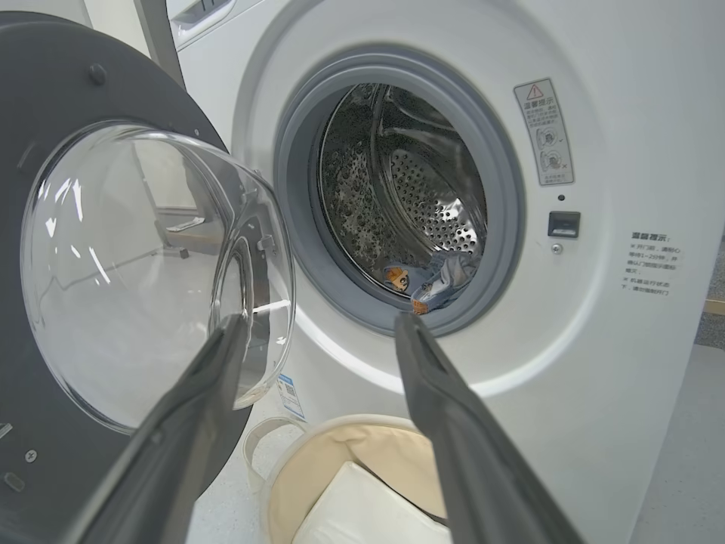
Estimate the camera's range to the spot at (683, 49). I need it in m.
=> 0.232 m
Is the spot at (581, 120) less than 0.2 m from the camera? Write 1 for yes and 0 for no.
=> 0
hey which is further back, the spot at (720, 437) or the spot at (623, 279)
=> the spot at (720, 437)
In this picture, how far from the camera is the spot at (722, 294)? I need it in m.
=> 0.810 m
The spot at (361, 285) — depth? I need it in m.
=> 0.583 m
